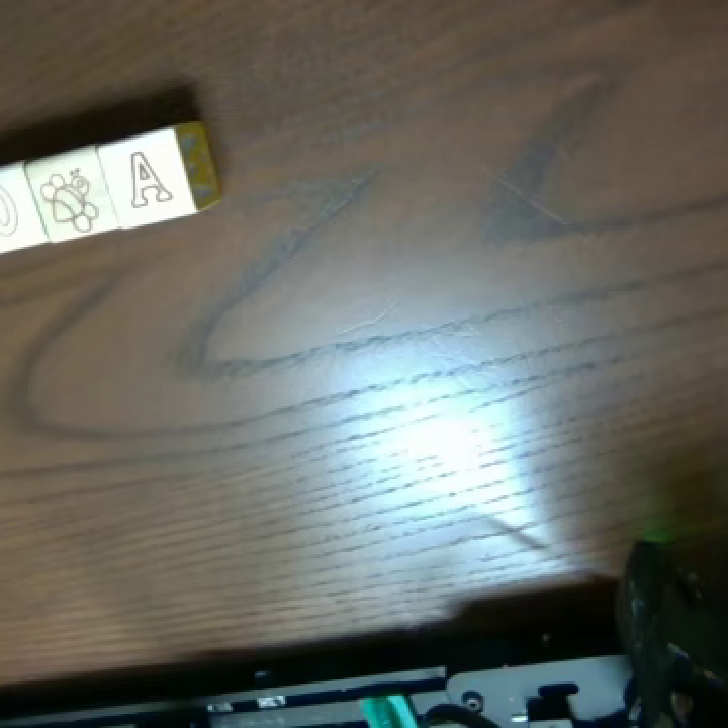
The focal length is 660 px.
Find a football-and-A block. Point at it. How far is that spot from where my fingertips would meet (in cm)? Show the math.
Where the fingertips would meet: at (279, 602), depth ≈ 9.5 cm
Football-and-A block: at (132, 183), depth ≈ 22.7 cm
Forward = object depth - fingertip depth = 22.7 - 9.5 = 13.2 cm
Right of the fingertips ≈ -5.1 cm
Down from the fingertips ≈ -9.7 cm
Straight-line distance = sqrt(forward^2 + right^2 + down^2) = sqrt(13.2^2 + (-5.1)^2 + (-9.7)^2) = 17.2 cm
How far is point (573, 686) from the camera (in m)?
0.265
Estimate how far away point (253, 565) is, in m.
0.312
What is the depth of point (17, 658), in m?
0.382
